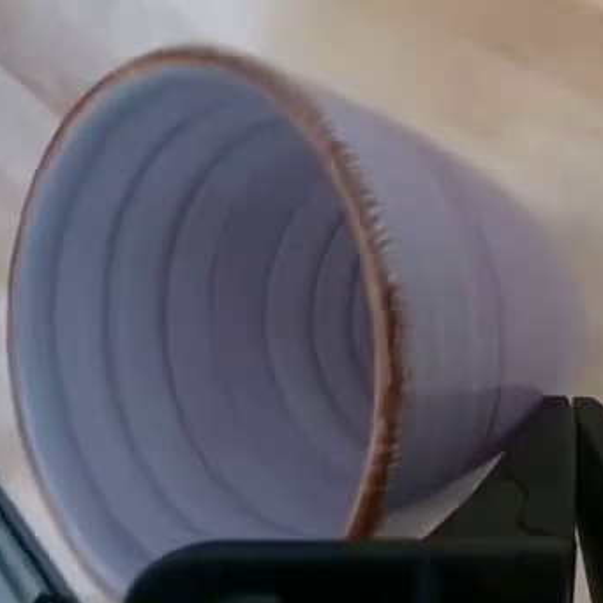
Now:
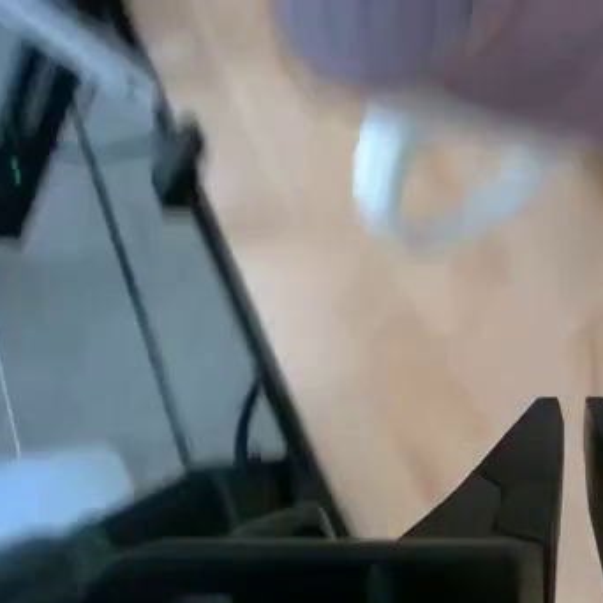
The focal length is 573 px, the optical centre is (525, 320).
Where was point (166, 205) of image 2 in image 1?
out of view
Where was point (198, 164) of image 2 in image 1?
out of view
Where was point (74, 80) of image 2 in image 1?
out of view
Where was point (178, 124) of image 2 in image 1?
out of view
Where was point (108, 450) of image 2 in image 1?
out of view
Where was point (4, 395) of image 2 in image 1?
out of view
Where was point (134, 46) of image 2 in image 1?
out of view
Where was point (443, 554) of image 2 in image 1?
on the gripper
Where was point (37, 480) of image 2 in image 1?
out of view
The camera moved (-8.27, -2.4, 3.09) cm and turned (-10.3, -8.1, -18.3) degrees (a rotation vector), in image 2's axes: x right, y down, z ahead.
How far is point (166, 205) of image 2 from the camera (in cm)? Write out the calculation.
In image 1: out of view, so can't triangulate
Depth ≈ 35.8 cm
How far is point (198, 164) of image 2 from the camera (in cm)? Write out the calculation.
In image 1: out of view, so can't triangulate
Depth ≈ 34.6 cm
